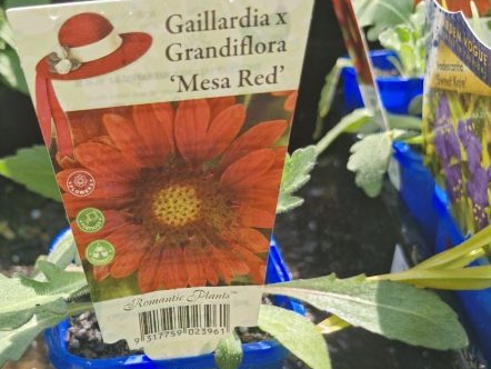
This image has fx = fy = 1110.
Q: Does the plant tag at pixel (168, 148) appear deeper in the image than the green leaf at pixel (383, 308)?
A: nope
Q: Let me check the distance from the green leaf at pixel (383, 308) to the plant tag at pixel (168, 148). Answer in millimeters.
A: 94
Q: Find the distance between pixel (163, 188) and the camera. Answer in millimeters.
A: 309
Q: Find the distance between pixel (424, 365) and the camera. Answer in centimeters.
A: 43.4
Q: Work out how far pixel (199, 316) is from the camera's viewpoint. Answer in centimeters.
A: 33.4
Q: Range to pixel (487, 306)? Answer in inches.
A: 14.9
